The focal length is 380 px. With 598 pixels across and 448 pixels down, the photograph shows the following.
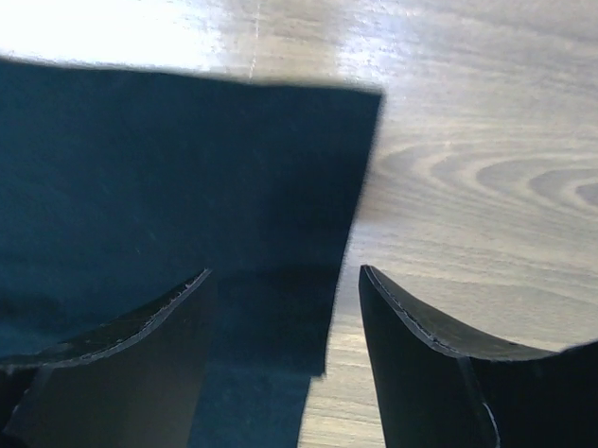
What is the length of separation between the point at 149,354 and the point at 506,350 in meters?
0.074

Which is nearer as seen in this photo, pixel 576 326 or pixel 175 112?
pixel 175 112

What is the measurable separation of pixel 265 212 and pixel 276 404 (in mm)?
133

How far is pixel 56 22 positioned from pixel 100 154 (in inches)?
2.15

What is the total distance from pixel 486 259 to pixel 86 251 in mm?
207

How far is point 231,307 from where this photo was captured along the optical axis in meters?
0.205

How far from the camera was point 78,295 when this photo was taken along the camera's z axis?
202mm

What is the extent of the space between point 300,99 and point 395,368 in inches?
4.53

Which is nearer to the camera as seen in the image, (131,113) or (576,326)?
(131,113)

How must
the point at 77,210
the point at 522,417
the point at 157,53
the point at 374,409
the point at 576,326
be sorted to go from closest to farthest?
the point at 522,417, the point at 157,53, the point at 77,210, the point at 576,326, the point at 374,409

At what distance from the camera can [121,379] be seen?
0.072 m

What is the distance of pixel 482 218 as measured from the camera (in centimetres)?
18.3

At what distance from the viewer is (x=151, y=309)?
101mm

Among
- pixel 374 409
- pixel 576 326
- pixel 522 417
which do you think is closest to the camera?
pixel 522 417

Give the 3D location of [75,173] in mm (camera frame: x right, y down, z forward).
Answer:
(-105, -24, 175)

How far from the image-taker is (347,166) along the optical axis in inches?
6.84

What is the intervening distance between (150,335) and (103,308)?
0.144 meters

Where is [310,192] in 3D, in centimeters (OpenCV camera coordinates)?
(0.6, -1.5, 17.8)

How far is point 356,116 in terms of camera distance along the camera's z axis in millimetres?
165

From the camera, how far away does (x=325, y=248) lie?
19.1 centimetres

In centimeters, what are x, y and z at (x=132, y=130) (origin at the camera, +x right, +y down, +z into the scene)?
(-7.5, -4.2, 16.8)

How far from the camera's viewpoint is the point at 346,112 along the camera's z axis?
0.164 metres

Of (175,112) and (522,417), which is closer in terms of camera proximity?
(522,417)
